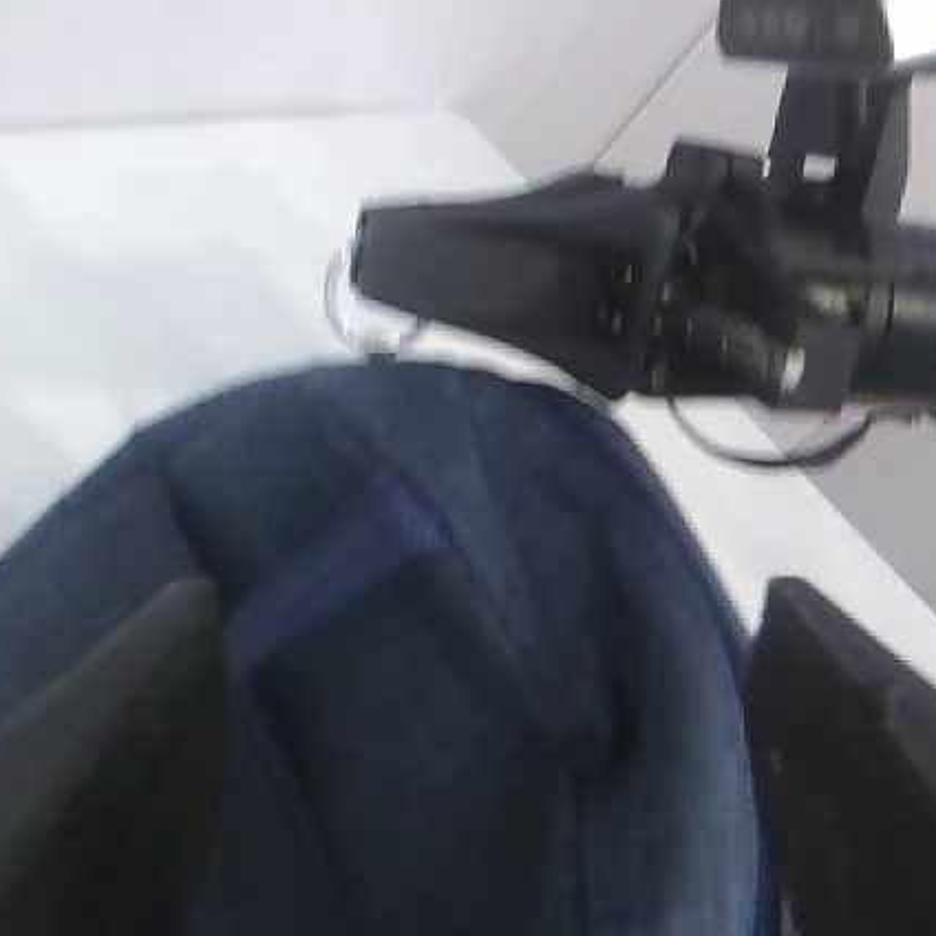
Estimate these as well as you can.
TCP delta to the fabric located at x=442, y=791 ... Left by 0 in, down by 2 in and forward by 2 in.
